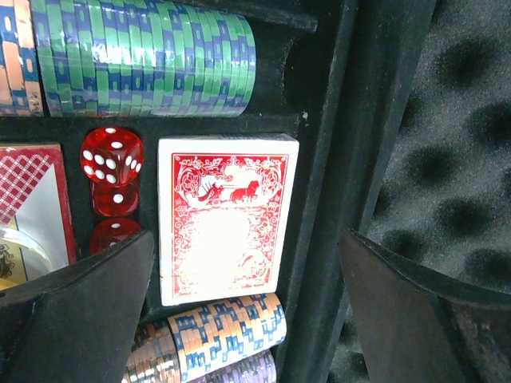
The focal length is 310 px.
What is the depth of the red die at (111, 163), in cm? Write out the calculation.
True size: about 2.2 cm
Edges: (111, 127), (111, 185)
Size in the image = 185 - 127 = 58 px
Distance = focal length * true size / size in the image = 310 * 2.2 / 58 = 11.8 cm
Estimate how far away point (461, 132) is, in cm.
15.3
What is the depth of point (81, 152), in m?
0.12
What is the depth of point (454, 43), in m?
0.14
